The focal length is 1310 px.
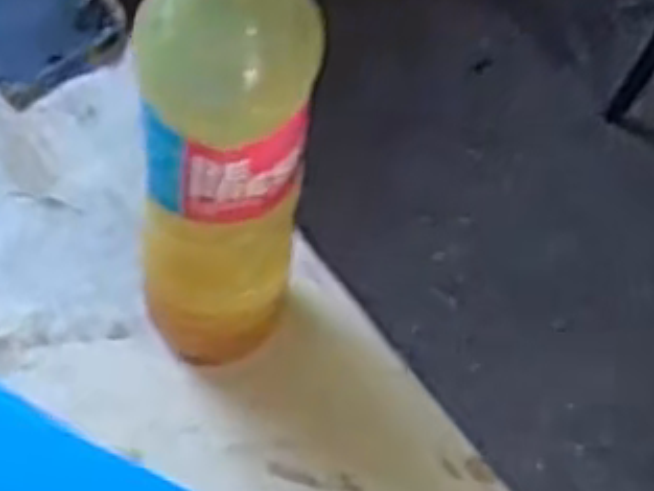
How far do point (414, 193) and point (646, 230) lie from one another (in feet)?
0.787

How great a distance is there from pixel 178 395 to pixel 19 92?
0.732ft

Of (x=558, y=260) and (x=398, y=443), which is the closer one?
(x=398, y=443)

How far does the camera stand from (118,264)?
0.710m

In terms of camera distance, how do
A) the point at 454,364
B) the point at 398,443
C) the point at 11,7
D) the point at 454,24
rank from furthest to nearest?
1. the point at 454,24
2. the point at 454,364
3. the point at 11,7
4. the point at 398,443

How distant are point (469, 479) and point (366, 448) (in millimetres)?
53

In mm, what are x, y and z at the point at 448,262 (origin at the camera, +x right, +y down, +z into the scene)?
(119, 17, 1318)

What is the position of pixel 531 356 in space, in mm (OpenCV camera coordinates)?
(196, 107, 1286)

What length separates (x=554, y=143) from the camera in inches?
55.64

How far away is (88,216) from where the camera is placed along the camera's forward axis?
72.6cm

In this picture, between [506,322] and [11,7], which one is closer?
[11,7]

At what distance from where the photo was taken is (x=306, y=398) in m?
0.676

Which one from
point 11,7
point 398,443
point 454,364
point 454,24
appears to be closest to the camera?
point 398,443

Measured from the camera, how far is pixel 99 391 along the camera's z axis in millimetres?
666

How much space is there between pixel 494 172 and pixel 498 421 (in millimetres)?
269

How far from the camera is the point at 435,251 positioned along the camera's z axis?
1320mm

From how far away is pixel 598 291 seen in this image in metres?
1.327

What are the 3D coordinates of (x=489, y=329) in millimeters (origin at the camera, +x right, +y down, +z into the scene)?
(157, 82, 1294)

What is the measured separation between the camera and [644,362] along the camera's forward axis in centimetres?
129.3

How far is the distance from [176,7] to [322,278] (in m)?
0.259

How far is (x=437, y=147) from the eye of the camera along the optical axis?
1.377m

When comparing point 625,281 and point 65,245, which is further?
point 625,281

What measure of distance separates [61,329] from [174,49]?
22.9 cm
